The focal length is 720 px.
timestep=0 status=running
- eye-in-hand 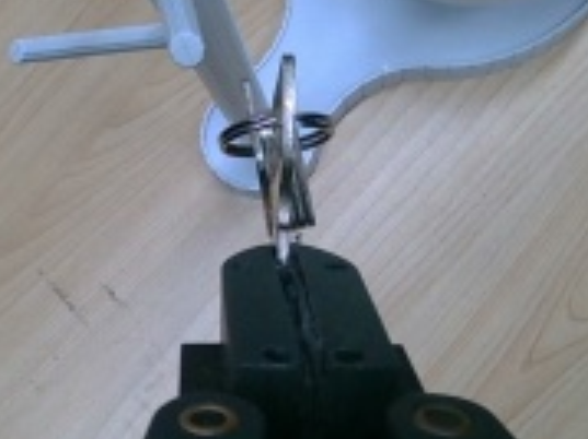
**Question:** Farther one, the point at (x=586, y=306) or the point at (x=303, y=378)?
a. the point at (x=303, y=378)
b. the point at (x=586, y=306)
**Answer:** b. the point at (x=586, y=306)

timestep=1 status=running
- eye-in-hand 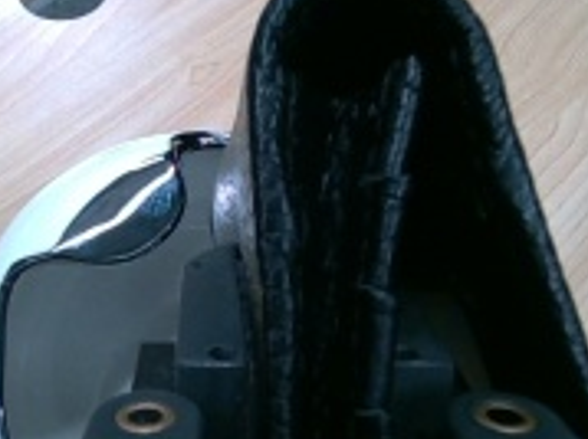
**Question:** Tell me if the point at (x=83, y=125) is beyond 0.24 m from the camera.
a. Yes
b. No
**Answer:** a. Yes

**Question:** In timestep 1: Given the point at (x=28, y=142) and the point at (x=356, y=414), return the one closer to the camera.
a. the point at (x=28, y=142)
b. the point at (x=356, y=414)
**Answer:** b. the point at (x=356, y=414)

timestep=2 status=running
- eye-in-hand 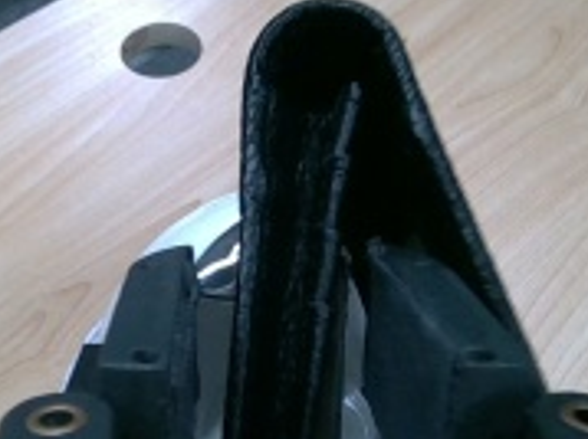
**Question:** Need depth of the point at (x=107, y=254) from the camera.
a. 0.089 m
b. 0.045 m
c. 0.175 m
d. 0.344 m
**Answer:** d. 0.344 m

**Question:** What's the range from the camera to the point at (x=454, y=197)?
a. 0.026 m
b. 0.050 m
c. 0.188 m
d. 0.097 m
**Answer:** d. 0.097 m

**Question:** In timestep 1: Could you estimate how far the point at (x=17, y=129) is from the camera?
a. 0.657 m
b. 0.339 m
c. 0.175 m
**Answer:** b. 0.339 m

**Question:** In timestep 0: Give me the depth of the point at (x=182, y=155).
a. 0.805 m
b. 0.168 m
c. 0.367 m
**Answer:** c. 0.367 m

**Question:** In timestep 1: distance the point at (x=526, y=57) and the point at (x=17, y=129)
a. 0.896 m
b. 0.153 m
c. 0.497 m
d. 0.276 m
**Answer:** d. 0.276 m

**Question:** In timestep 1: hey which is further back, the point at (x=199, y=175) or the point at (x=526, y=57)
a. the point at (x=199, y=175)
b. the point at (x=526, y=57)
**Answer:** b. the point at (x=526, y=57)

